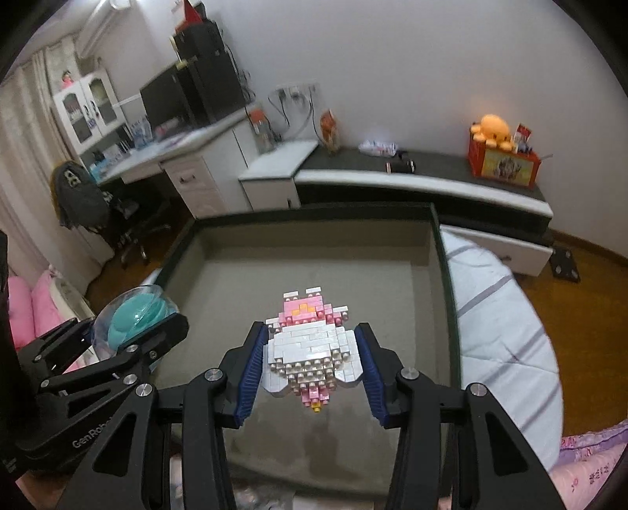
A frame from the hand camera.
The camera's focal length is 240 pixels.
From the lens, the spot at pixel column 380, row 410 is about 6.8 cm away.
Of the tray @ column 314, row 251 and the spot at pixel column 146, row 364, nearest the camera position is the spot at pixel column 146, row 364.
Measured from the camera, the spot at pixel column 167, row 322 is 12.7 cm away.
